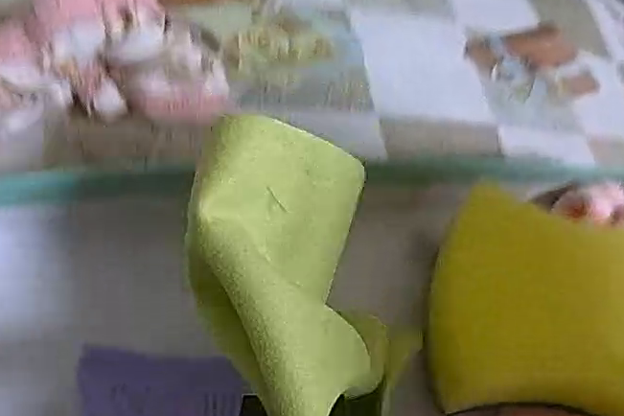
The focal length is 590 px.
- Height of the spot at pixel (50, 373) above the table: 0 millimetres
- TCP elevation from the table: 52 millimetres
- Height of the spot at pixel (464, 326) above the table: 38 millimetres
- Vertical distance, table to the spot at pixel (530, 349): 46 millimetres
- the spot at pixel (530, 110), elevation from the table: 0 millimetres
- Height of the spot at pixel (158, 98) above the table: 20 millimetres
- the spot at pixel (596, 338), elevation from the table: 53 millimetres
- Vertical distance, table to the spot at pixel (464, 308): 39 millimetres
